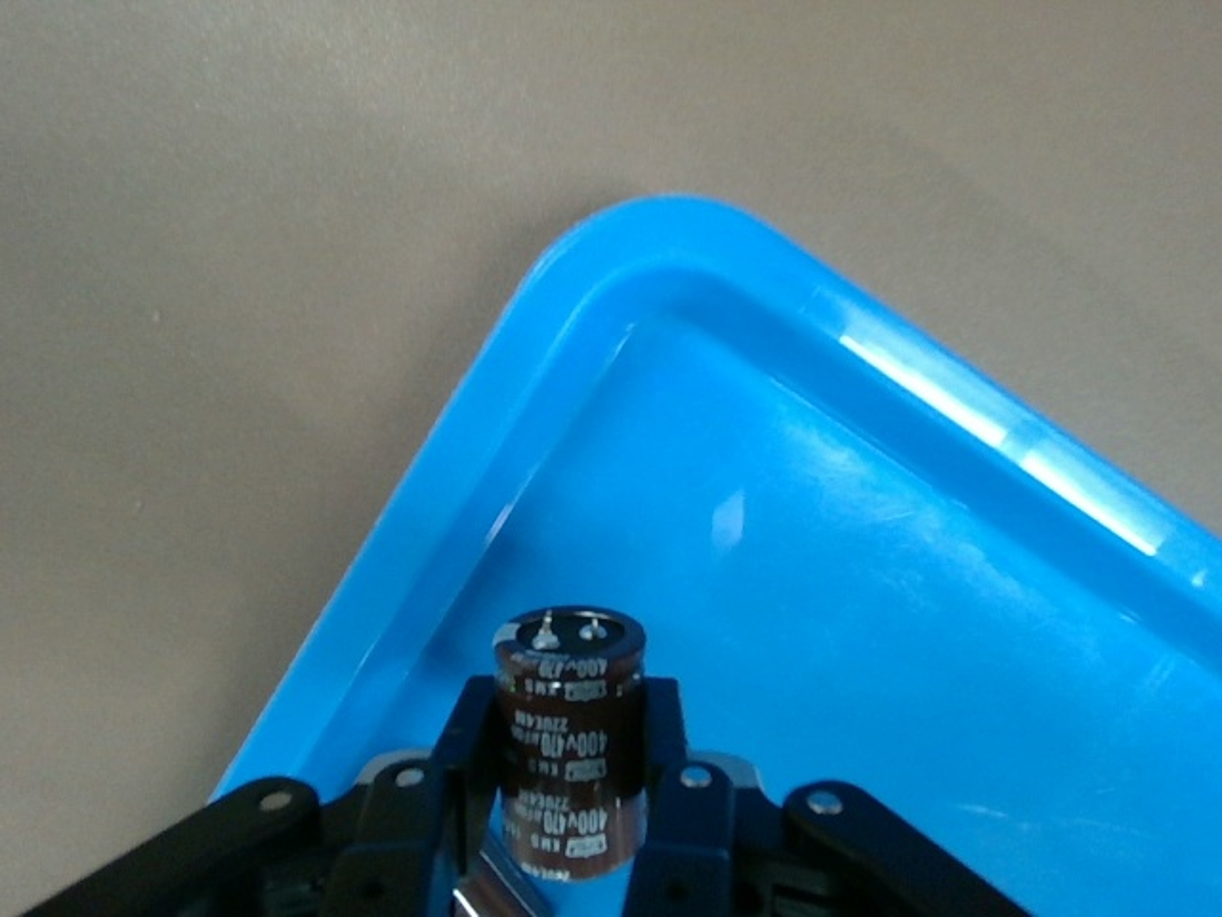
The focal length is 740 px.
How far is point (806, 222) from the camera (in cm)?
18.0
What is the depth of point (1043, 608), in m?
0.193
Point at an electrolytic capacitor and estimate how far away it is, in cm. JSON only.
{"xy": [569, 734], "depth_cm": 13.3}
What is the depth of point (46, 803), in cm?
21.0
